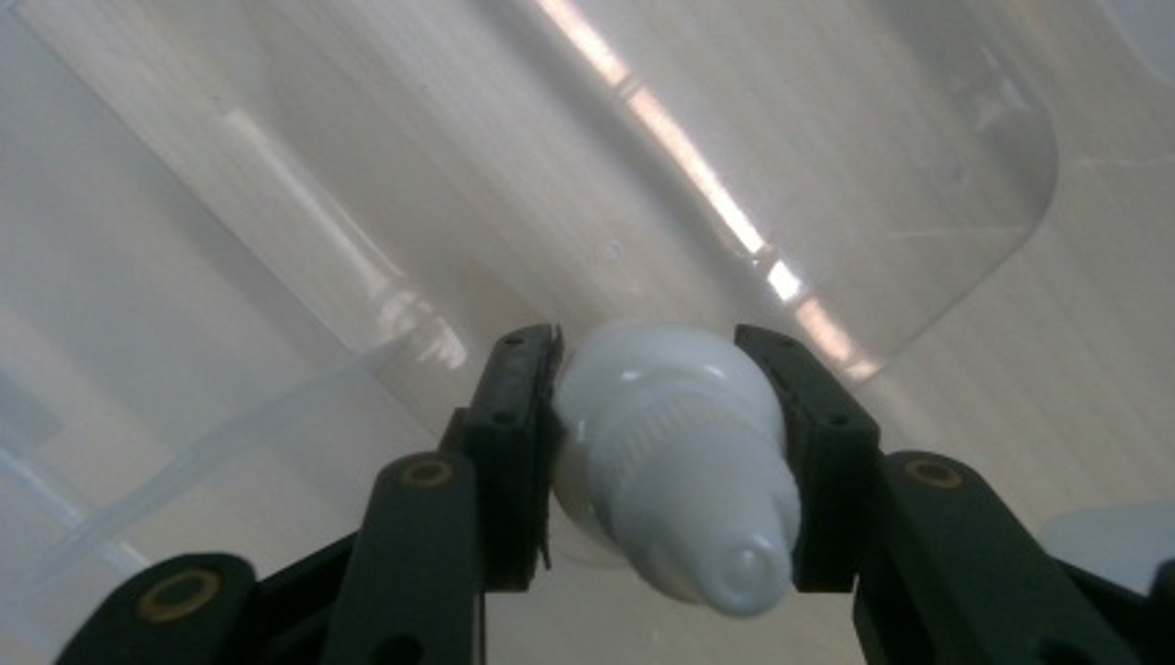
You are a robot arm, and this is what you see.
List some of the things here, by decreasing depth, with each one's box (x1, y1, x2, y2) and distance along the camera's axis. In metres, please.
1. white plastic object: [1039, 499, 1175, 596]; 0.182 m
2. clear plastic container: [0, 0, 1056, 662]; 0.156 m
3. white plastic object: [554, 321, 801, 615]; 0.082 m

